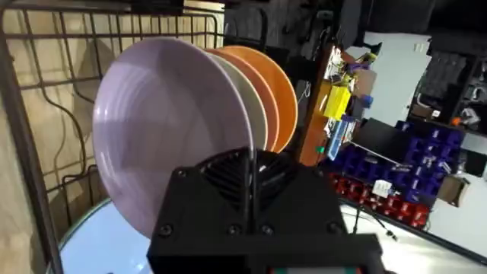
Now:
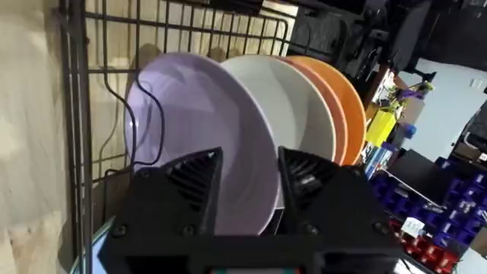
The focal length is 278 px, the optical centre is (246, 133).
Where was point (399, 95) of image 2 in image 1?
[347, 69]
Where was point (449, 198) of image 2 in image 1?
[412, 156]
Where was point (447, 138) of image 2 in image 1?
[402, 102]
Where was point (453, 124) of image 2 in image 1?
[405, 88]
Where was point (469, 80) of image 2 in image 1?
[412, 45]
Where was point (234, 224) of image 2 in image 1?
hidden
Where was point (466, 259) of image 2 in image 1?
[436, 208]
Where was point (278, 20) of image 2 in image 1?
[205, 16]
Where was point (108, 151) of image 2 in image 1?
[62, 161]
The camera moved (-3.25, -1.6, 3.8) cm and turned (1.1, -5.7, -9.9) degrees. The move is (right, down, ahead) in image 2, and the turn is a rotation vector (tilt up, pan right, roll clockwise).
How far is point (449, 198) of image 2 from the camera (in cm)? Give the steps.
In image 1: (412, 156)
Lens distortion: small
Without the rotation = (412, 156) rotated by (-1.1, 5.7, 9.9) degrees = (445, 196)
Shift in x = 445 − 449 = -4 px, too small to triangulate
Depth by eye ≈ 412.2 cm
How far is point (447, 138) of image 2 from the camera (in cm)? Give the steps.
In image 1: (402, 102)
Lens distortion: small
Without the rotation = (402, 102) rotated by (-1.1, 5.7, 9.9) degrees = (443, 137)
Shift in x = 443 − 447 = -4 px, too small to triangulate
Depth by eye ≈ 374.9 cm
